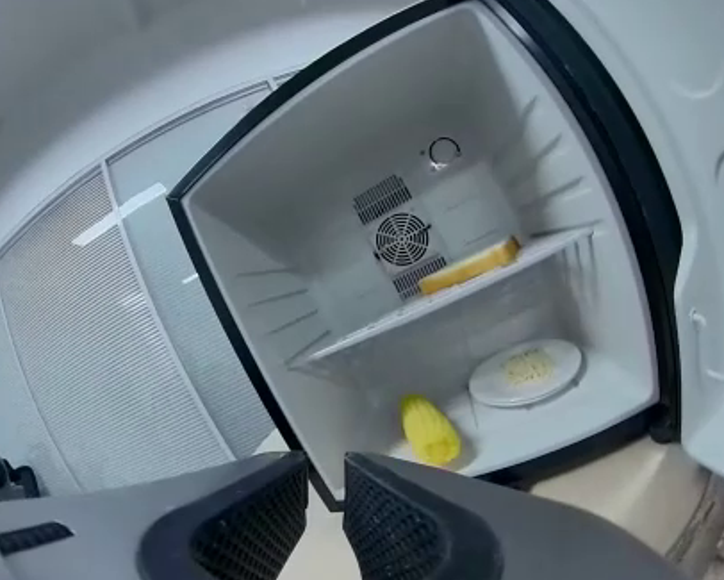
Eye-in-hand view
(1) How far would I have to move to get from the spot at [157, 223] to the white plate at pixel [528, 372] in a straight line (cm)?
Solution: Taking depth into account, the spot at [157, 223] and the white plate at pixel [528, 372] are 162.2 centimeters apart.
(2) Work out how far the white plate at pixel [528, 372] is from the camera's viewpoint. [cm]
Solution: The distance from the camera to the white plate at pixel [528, 372] is 31.8 centimeters.
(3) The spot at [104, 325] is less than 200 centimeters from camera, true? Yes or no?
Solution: yes
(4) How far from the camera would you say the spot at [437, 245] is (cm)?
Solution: The z-distance from the camera to the spot at [437, 245] is 40.9 centimeters.
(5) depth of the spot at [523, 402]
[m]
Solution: The spot at [523, 402] lies at roughly 0.274 meters from the camera.
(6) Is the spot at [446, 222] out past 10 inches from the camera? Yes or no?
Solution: yes
